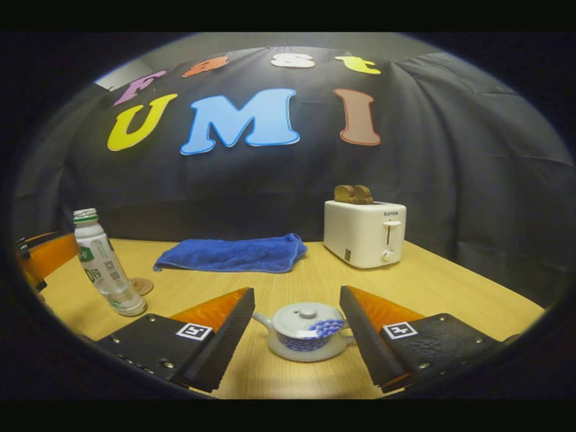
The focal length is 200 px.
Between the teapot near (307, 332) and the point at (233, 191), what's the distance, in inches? around 20.6 inches
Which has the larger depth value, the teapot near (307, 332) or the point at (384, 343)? the teapot near (307, 332)
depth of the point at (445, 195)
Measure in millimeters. around 467 millimeters
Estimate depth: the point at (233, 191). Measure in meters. around 0.573 meters
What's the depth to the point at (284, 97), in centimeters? around 54.0 centimeters
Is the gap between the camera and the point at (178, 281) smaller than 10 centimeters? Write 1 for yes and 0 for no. 0
